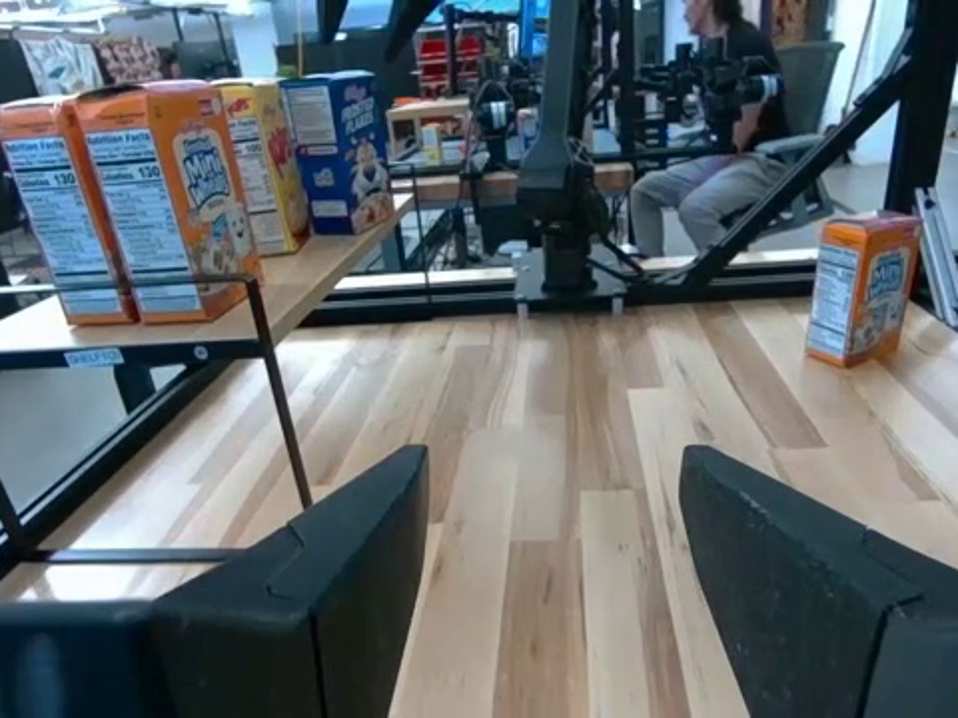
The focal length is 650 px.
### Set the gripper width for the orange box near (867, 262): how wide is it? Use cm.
Probably around 7.9 centimetres.

